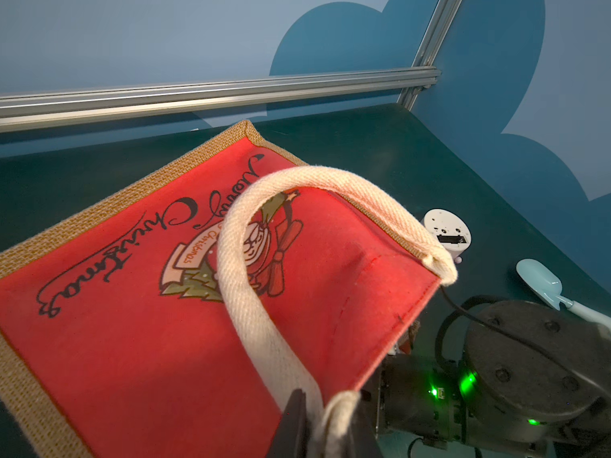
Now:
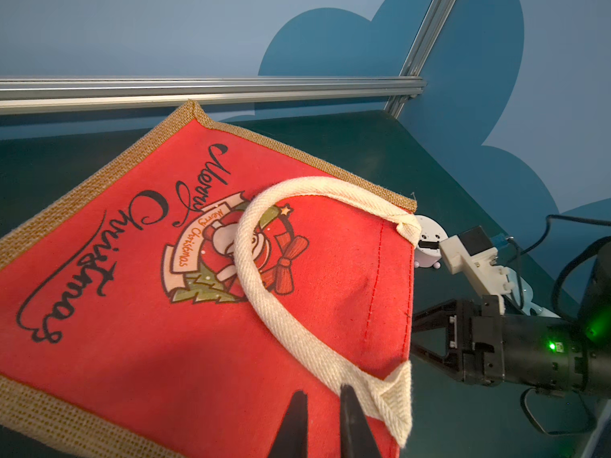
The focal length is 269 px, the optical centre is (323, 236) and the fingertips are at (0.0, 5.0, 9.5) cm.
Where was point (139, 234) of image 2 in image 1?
[161, 233]
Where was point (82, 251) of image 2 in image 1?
[112, 244]
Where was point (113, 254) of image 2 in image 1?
[133, 247]
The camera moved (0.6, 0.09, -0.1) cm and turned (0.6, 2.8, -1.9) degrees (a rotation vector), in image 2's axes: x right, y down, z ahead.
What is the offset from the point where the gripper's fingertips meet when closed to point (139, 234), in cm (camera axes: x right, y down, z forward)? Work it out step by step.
In image 1: (161, 233)
Lens distortion: small
With the camera's turn undone = (161, 233) rotated by (-0.6, -2.8, 1.9) degrees = (143, 230)
Disparity in x = 143 - 139 = 4 px, too small to triangulate
Depth by eye ≈ 20.1 cm
Right of the camera = (x - centre x) · depth / focal length = (139 - 323) · 20.1 / 269 = -13.7 cm
Down from the camera = (y - centre y) · depth / focal length = (234 - 236) · 20.1 / 269 = -0.1 cm
Offset = (right, down, depth) - fingertips = (-13.7, -0.1, 20.1) - (0.0, 5.0, 9.5) = (-13.7, -5.1, 10.6) cm
Would the fingertips close on that exact spot? no
